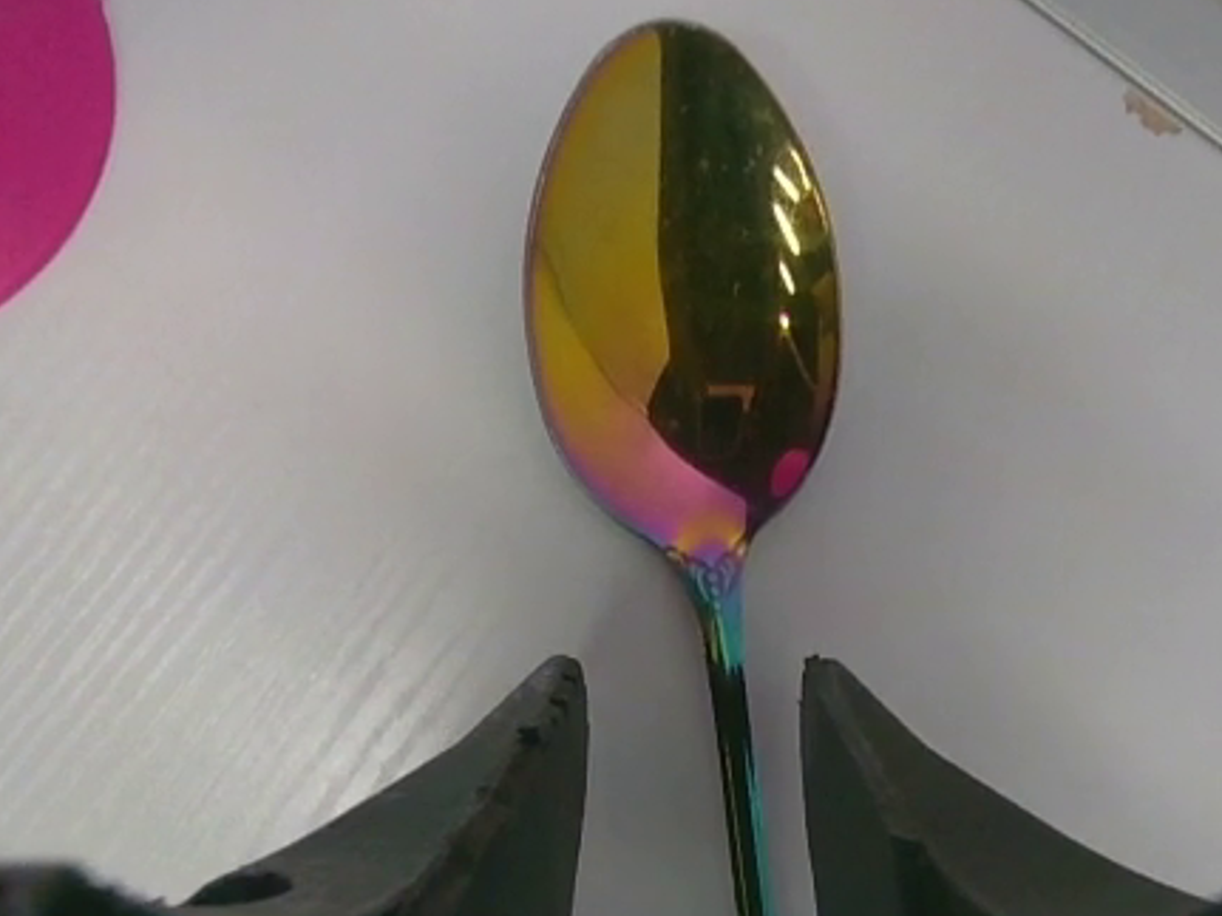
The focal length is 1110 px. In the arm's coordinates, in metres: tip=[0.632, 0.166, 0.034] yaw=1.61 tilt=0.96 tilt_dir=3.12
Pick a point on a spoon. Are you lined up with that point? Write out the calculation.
Spoon: at (679, 273)
Spot straight below the gripper: (689, 680)
Gap right in the image ≈ -0.003 m
Gap up in the image ≈ 0.051 m
Image right, in the arm's axes = (cos(yaw), sin(yaw)) = (cos(1.61), sin(1.61)) = (-0.039, 0.999)
Image up, in the arm's axes = (-sin(yaw), cos(yaw)) = (-0.999, -0.039)
Move = gap right × image right + gap up × image up = -0.003 × (-0.039, 0.999) + 0.051 × (-0.999, -0.039) = (-0.051, -0.005) m
Target = tip + move = (0.632, 0.166) + (-0.051, -0.005) = (0.581, 0.161) m
Length of the move = √((-0.051)² + (-0.005)²) = 0.051 m
Lined up (within 0.02 m)? 0.051 ≥ 0.02, so no
